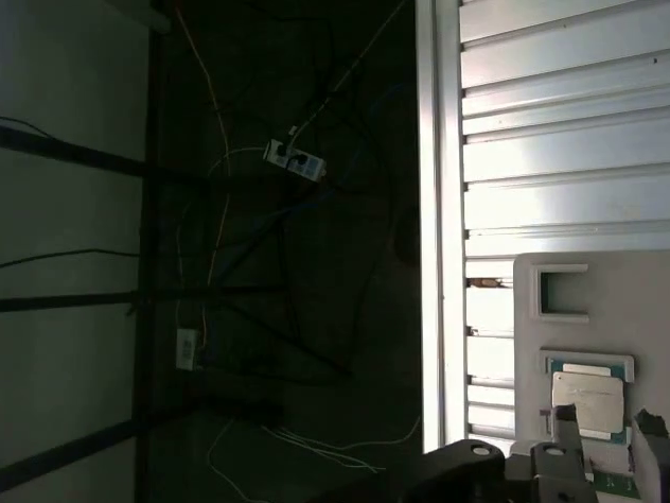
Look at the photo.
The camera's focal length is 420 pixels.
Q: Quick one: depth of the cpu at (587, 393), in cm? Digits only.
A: 27.0
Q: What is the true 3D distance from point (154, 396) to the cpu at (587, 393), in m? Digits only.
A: 1.423
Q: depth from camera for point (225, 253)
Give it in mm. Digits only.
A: 1290
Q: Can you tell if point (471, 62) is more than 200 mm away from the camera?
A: yes
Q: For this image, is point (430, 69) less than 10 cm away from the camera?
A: no
